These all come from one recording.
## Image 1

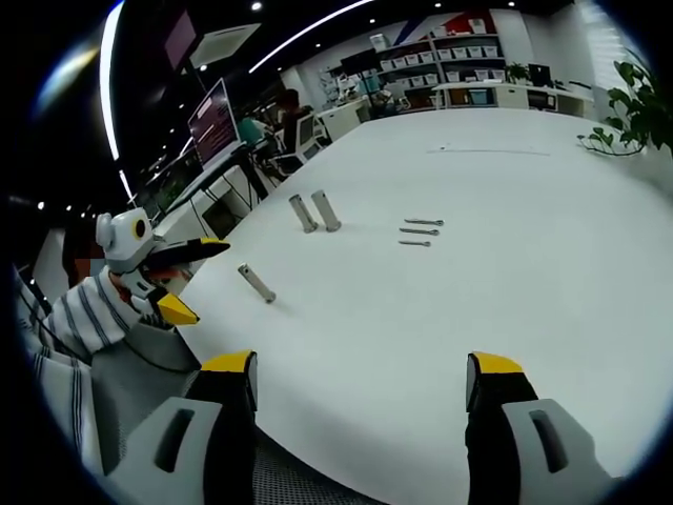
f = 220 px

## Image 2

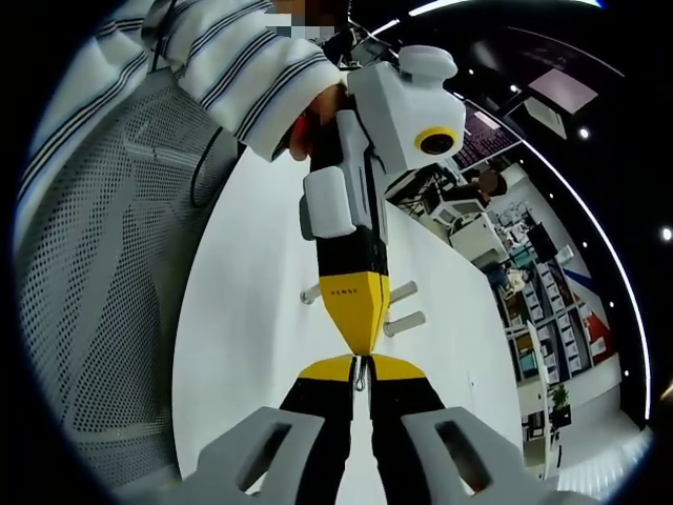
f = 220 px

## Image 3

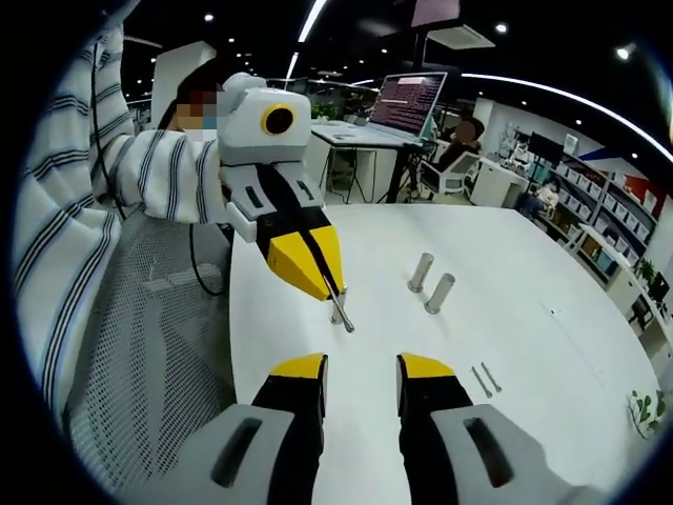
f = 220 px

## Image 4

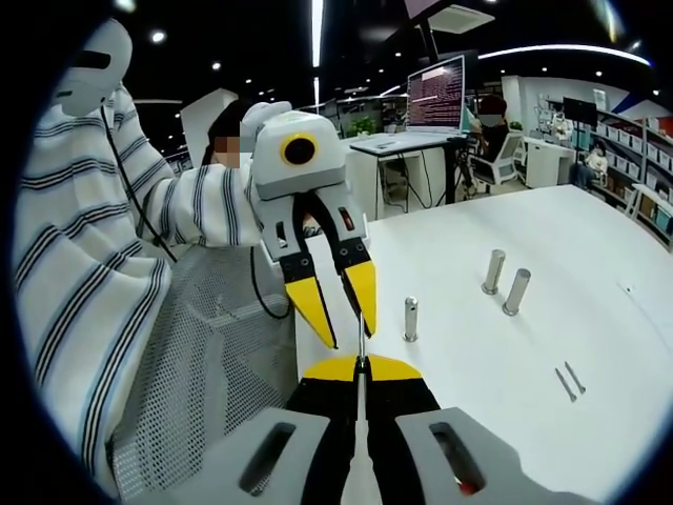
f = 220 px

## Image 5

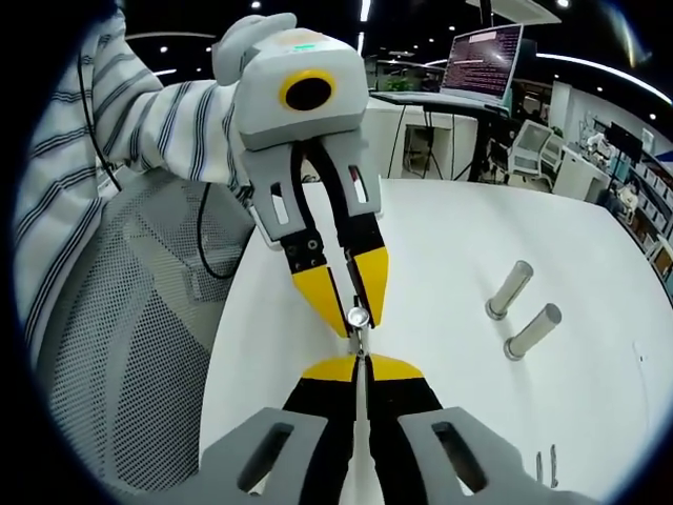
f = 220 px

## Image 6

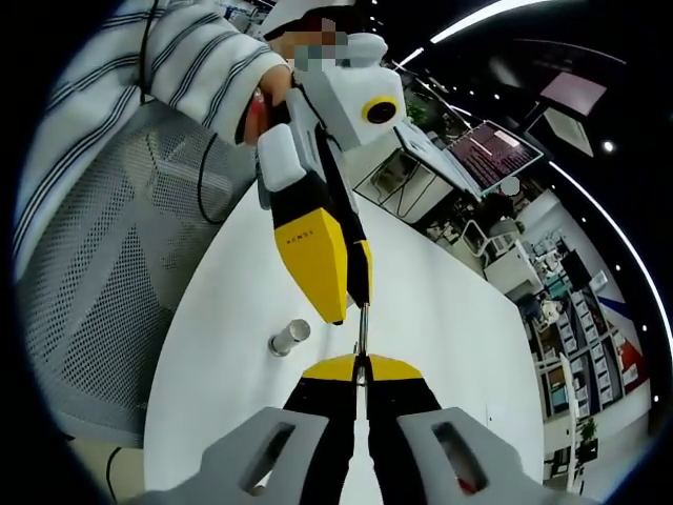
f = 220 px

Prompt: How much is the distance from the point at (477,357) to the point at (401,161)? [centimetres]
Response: About 215.9 centimetres

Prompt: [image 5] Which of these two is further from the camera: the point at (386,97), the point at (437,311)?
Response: The point at (386,97)

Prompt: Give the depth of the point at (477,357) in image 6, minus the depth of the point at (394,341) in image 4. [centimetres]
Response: 17.1 centimetres

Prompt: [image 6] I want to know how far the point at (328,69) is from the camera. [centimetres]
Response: About 10.3 centimetres

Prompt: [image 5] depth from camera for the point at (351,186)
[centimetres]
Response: About 13.1 centimetres

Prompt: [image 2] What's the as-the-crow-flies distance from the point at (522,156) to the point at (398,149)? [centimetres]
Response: About 645.9 centimetres

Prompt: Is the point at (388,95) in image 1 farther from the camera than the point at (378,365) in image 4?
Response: Yes

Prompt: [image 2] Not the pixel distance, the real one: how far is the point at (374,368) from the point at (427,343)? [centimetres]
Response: About 34.2 centimetres

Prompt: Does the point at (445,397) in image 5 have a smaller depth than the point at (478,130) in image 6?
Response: Yes

